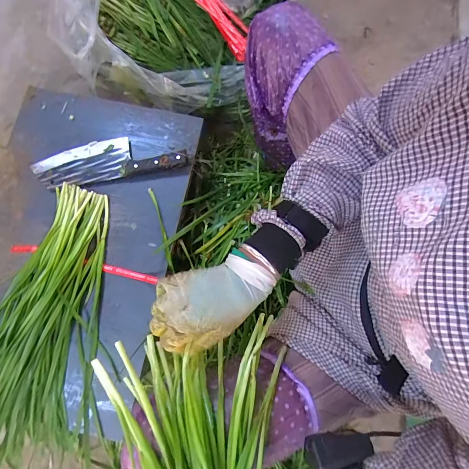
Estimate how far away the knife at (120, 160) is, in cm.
60.8
